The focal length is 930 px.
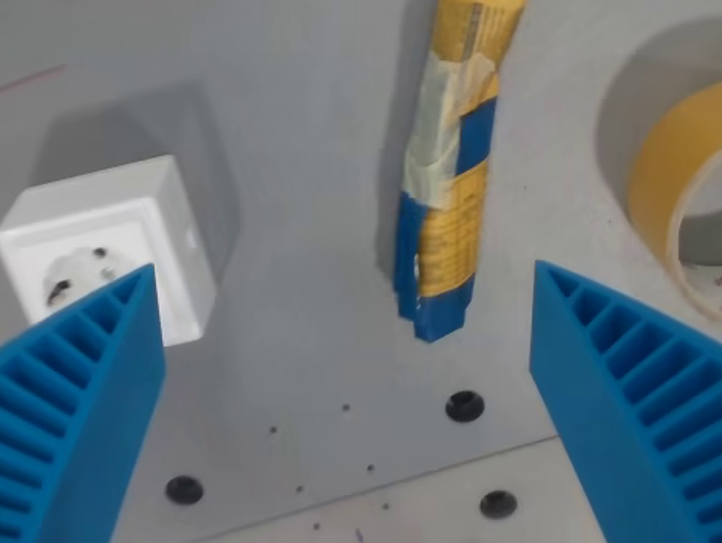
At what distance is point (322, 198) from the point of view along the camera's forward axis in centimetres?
39.0

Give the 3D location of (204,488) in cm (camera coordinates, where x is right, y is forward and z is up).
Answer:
(-7.5, 45.0, -10.5)

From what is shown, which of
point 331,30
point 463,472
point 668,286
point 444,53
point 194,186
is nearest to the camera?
point 444,53

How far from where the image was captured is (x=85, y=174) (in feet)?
1.25

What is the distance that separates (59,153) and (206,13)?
8.3 centimetres

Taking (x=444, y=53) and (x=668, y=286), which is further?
(x=668, y=286)

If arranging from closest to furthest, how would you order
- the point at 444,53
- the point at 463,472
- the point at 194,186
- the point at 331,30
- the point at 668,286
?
the point at 444,53
the point at 331,30
the point at 194,186
the point at 668,286
the point at 463,472

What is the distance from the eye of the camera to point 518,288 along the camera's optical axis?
412 mm

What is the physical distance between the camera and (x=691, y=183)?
34.0cm

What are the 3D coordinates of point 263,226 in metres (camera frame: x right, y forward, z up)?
(-0.041, 0.394, 0.019)

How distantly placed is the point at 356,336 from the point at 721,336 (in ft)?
0.54

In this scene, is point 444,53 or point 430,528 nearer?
point 444,53

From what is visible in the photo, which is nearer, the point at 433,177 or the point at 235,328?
the point at 433,177

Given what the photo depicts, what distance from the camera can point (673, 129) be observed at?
36.8cm

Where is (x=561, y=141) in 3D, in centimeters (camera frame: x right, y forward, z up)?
(8.2, 38.4, 5.3)

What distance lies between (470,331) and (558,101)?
10.9 centimetres

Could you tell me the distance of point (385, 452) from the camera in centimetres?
44.7

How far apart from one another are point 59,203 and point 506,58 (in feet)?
0.59

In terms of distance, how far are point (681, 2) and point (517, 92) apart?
0.225 ft

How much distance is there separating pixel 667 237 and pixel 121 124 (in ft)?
0.71

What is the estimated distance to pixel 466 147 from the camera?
0.35m

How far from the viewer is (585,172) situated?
39.0 centimetres

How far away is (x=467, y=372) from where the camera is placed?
1.411 feet
